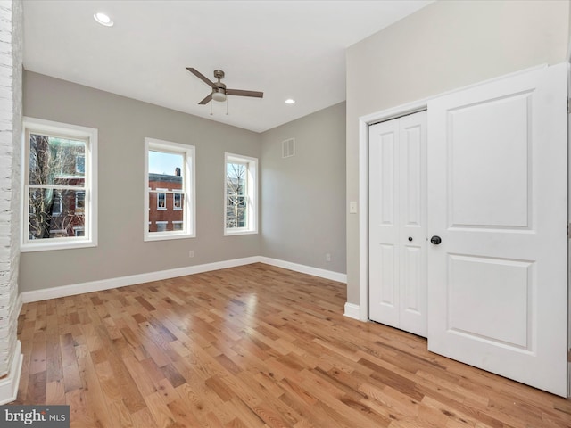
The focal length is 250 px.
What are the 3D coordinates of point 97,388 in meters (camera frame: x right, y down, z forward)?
(-1.30, 1.20, 1.71)

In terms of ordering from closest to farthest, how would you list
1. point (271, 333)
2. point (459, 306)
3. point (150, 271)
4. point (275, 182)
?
1. point (459, 306)
2. point (271, 333)
3. point (150, 271)
4. point (275, 182)

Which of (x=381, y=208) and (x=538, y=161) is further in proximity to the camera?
(x=381, y=208)

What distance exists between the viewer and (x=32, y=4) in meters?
2.25

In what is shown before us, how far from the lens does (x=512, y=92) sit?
1.79 m

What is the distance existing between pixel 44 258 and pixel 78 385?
2552mm

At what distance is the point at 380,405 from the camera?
5.10 feet

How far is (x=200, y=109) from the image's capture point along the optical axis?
4547 mm

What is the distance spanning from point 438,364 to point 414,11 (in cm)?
314

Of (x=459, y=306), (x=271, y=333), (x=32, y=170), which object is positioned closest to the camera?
(x=459, y=306)

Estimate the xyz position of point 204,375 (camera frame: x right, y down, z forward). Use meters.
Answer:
(-0.60, 1.21, 1.84)

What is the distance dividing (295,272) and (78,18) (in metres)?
4.57

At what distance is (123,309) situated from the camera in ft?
10.0

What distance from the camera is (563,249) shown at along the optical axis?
1621 mm

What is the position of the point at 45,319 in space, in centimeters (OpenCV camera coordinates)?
(-269, 119, 277)

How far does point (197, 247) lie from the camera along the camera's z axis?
4871 millimetres

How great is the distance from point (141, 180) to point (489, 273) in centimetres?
476

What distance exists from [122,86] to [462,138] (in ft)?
14.7

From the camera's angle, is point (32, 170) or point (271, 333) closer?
point (271, 333)

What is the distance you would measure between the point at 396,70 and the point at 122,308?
4.16 m

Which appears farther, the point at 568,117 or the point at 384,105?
the point at 384,105

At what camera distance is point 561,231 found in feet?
5.33

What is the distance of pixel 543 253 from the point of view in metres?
1.68
